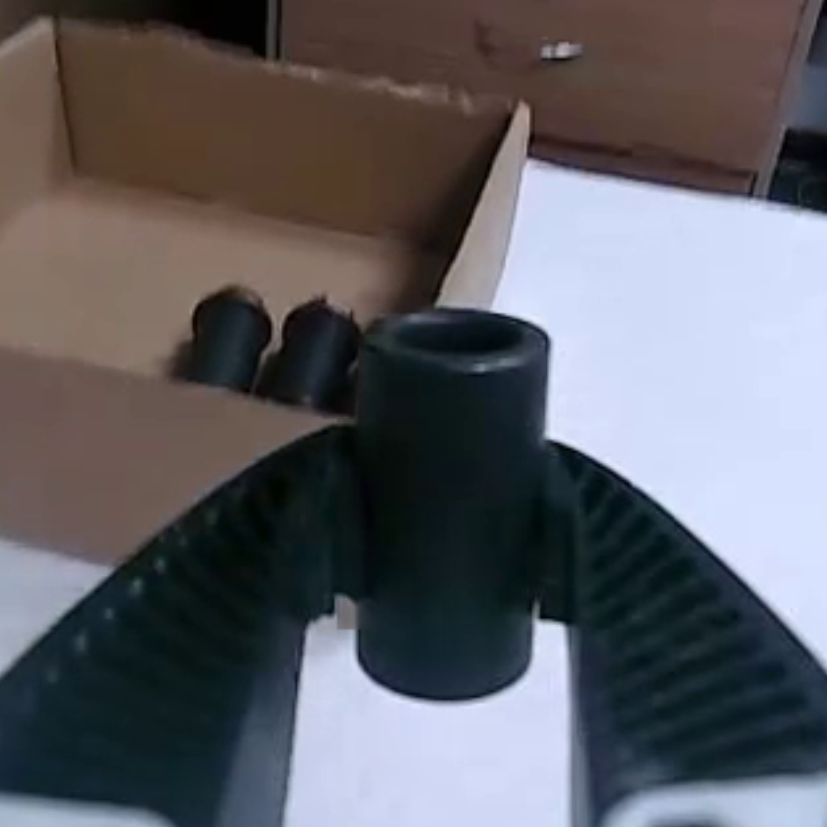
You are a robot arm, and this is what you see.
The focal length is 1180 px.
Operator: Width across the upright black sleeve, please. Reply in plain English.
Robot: Edge to edge, the upright black sleeve spans 1.9 cm.
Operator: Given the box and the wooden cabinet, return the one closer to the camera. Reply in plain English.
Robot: Comparing how far the box and the wooden cabinet are from the camera, the nearer is the box.
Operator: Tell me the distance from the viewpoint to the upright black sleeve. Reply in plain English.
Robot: The distance from the camera to the upright black sleeve is 12.0 cm.
